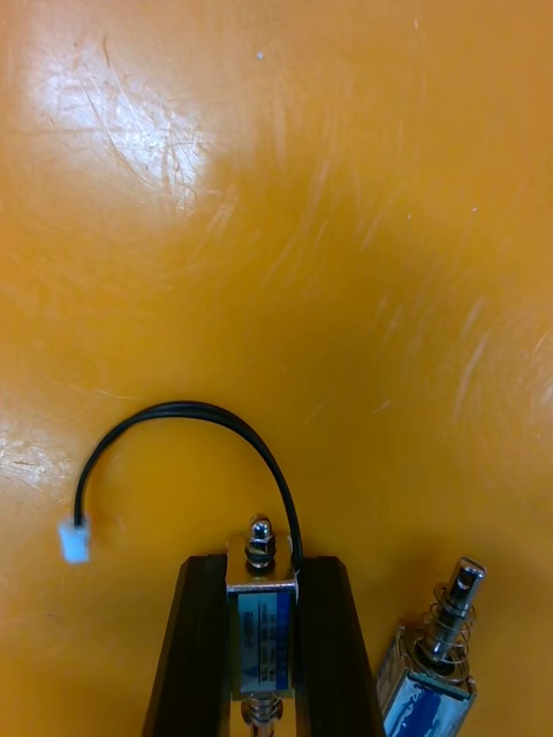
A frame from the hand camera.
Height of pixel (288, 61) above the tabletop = 0.0 inches
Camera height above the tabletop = 3.3 inches
